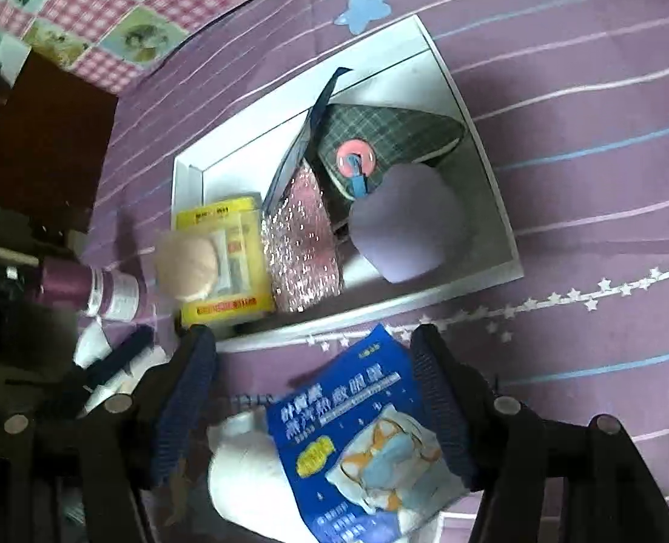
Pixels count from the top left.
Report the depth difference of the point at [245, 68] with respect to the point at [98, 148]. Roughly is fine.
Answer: -42 cm
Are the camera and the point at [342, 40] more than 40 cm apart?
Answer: Nope
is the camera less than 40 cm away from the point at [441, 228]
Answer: Yep
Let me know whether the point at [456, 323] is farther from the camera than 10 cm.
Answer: Yep
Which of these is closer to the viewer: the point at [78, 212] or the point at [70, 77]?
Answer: The point at [70, 77]
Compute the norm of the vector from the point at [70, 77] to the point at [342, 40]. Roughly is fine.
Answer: 59 cm
